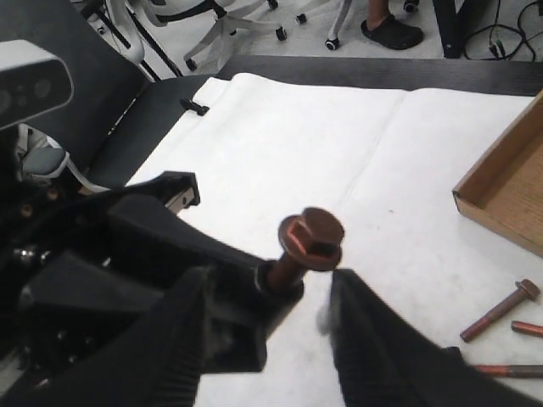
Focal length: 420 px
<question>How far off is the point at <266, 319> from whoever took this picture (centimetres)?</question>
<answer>13.4 centimetres.</answer>
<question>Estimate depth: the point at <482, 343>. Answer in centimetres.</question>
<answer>34.9 centimetres.</answer>
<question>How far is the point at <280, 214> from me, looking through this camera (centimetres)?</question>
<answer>52.9 centimetres.</answer>
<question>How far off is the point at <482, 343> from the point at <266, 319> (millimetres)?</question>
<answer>291 millimetres.</answer>
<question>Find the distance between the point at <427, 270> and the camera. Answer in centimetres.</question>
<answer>40.5 centimetres.</answer>
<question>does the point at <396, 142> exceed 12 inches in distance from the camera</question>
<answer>Yes.</answer>
